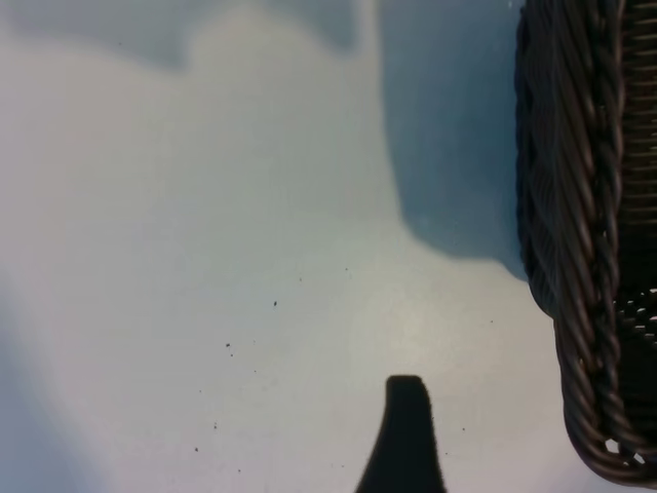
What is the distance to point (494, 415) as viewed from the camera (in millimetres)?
217

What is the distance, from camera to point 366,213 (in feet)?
0.61

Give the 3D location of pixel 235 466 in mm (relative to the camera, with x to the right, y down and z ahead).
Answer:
(-38, 89, 202)

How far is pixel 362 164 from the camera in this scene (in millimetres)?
183

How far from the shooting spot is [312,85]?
0.17 meters

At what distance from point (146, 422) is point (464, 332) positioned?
4.81 inches

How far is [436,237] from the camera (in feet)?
0.64

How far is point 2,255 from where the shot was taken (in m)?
0.17

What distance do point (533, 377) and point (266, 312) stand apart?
0.367 feet

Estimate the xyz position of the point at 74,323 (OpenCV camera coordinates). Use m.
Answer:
(-0.087, 0.030, 0.179)

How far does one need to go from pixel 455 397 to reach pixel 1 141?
182mm

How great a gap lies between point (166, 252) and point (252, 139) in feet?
0.16

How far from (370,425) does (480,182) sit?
0.10 meters

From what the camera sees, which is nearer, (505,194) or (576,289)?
(576,289)

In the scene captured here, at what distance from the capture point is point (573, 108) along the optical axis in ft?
0.42

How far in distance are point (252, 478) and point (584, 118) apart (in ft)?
0.56

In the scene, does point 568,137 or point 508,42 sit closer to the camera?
point 568,137

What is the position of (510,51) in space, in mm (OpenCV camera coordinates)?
(60, -62, 183)

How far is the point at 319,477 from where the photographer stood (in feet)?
0.69

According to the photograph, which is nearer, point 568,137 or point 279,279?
point 568,137

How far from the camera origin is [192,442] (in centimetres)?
19.7
